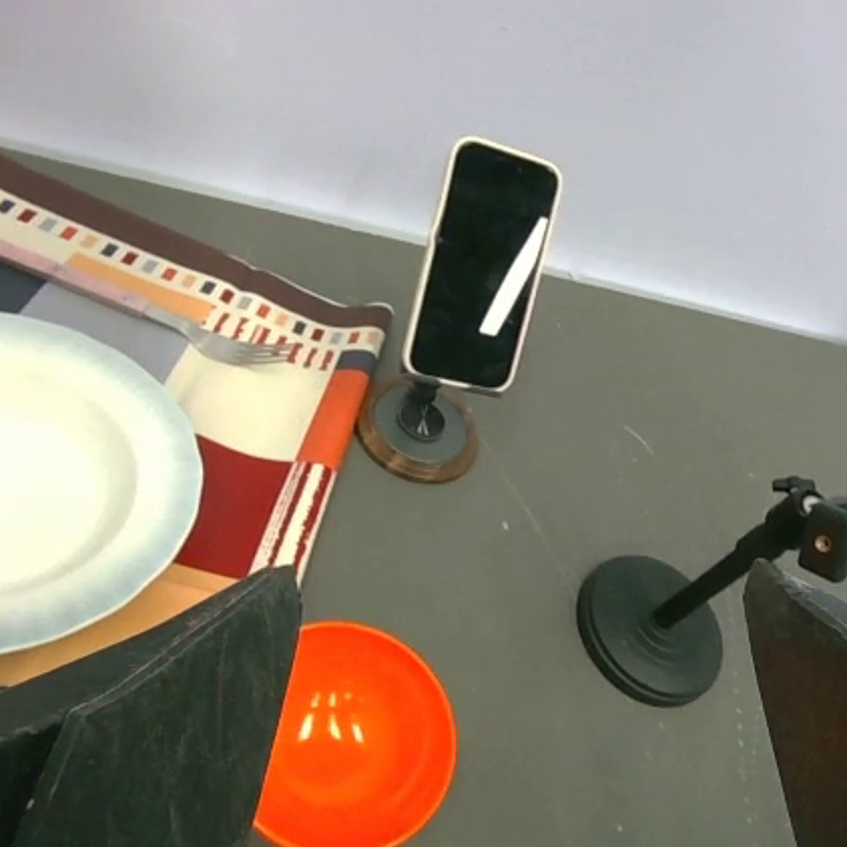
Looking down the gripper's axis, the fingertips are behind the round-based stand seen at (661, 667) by 0.161 meters.
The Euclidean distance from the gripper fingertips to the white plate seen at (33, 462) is 0.377 meters.
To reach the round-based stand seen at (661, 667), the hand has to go right.
